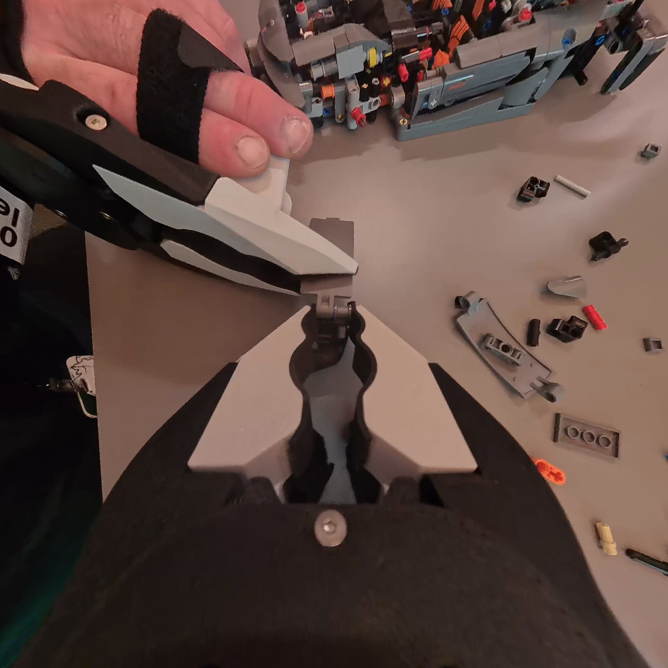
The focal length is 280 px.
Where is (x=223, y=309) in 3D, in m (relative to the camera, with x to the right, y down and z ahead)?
(-0.070, -0.015, 0.176)

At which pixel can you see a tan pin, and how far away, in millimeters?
(605, 538), 136 millimeters

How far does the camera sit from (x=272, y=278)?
0.472 feet

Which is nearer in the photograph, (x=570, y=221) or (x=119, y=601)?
(x=119, y=601)

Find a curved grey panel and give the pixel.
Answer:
(502, 350)

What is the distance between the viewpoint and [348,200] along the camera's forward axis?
19.3 centimetres

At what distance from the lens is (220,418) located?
0.074 m

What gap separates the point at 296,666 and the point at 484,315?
169 millimetres

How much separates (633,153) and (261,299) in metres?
0.277

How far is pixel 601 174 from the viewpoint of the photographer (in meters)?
0.193

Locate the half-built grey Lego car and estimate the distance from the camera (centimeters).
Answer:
(452, 72), 16.8 centimeters

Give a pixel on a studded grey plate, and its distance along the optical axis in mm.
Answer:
[585,439], 150 mm

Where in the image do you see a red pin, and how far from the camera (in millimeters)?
[594,317], 164 millimeters

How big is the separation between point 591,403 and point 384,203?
17.2 cm

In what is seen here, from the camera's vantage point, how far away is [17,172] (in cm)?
11.4

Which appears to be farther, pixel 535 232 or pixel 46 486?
pixel 46 486

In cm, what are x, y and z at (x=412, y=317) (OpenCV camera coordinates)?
(4.8, -1.0, 17.2)

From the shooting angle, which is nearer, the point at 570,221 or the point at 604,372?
the point at 604,372

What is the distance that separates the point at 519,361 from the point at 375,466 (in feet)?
0.406

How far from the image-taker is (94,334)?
17.3 centimetres

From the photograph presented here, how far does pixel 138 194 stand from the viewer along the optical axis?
106 millimetres

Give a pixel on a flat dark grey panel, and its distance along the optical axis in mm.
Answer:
(334, 231), 134 mm

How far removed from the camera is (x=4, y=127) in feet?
0.304
